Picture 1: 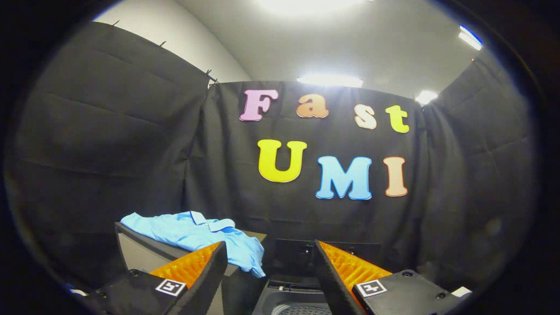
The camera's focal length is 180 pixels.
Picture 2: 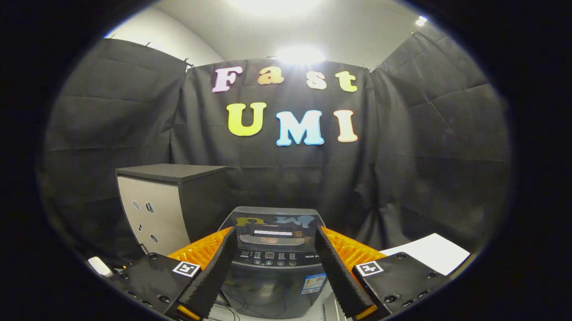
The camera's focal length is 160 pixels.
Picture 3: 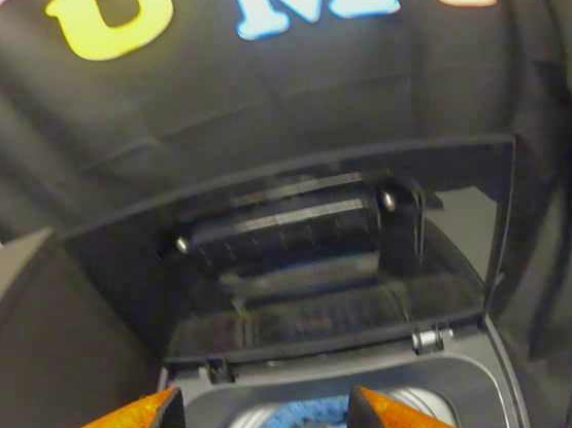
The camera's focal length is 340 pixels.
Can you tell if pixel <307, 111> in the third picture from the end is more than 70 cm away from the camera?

Yes

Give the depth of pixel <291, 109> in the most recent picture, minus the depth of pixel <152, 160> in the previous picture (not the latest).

-14.2 cm

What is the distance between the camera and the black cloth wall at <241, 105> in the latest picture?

~72.1 cm

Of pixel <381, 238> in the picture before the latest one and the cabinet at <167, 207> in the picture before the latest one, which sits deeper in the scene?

Pixel <381, 238> in the picture before the latest one

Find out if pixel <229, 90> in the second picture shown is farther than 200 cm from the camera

No

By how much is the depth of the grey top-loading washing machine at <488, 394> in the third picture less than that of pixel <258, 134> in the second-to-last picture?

97.5 cm

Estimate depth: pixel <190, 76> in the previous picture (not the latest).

~113.2 cm

